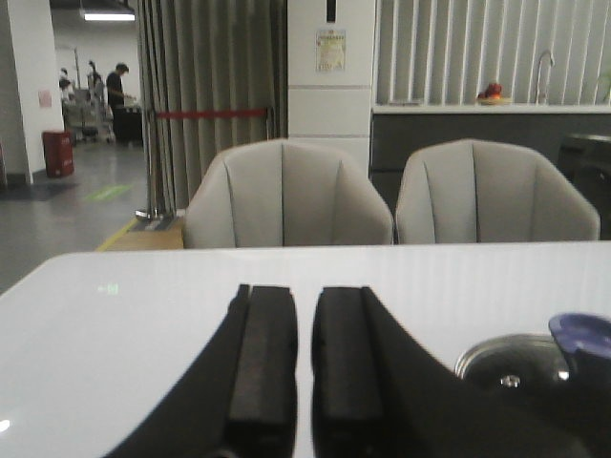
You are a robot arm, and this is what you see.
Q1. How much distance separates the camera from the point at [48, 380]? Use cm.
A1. I'd say 48.2 centimeters.

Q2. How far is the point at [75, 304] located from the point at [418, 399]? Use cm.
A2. Close to 66.0 centimeters.

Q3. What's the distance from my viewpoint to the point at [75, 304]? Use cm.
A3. The point at [75, 304] sits about 63.6 centimeters away.

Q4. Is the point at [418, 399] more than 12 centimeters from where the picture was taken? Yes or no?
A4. No

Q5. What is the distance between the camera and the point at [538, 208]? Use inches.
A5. 45.5 inches from the camera.

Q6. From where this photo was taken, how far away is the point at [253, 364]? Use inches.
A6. About 3.3 inches.

